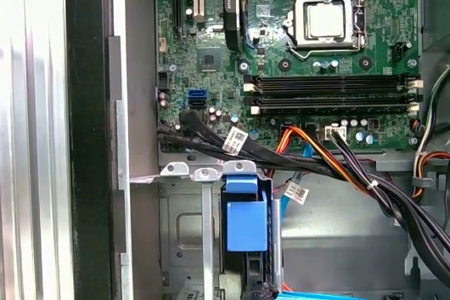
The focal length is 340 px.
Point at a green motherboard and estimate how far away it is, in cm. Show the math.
Location: (196, 60)
Opposite edges: (158, 58), (418, 58)
Apparent size = 418 - 158 = 260 px
Real size ≈ 24.3 cm
Depth = focal length · real size / apparent size = 340 · 24.3 / 260 = 31.8 cm
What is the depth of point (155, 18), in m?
0.314
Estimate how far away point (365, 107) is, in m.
0.295
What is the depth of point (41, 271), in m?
0.340
